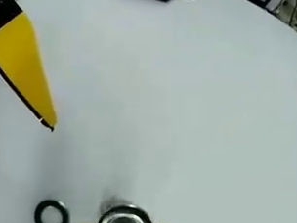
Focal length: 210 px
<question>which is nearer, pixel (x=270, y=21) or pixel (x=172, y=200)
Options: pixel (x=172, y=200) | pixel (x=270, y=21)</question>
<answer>pixel (x=172, y=200)</answer>
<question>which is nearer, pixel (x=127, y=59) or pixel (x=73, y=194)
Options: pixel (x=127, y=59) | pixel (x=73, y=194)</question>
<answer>pixel (x=73, y=194)</answer>
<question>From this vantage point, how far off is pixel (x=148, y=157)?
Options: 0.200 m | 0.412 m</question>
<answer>0.200 m</answer>
